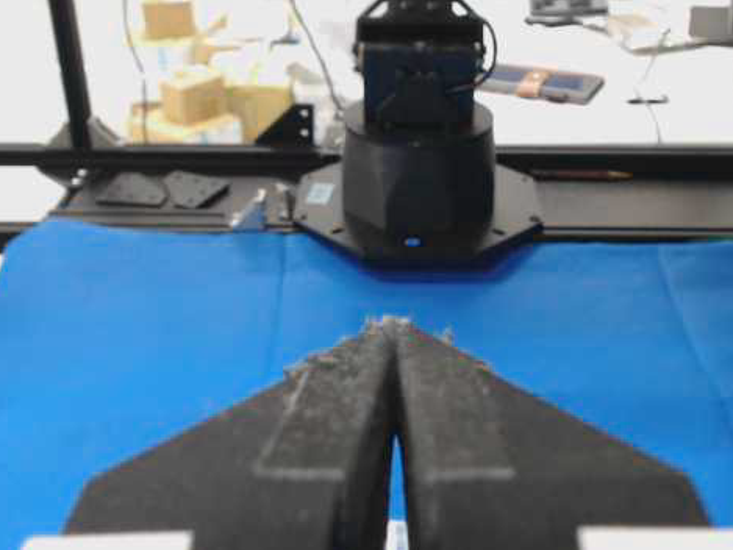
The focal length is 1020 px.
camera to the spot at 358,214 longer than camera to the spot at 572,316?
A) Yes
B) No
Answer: A
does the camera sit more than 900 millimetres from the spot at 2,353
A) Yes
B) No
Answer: B
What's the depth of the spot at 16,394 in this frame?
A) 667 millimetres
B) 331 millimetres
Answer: A
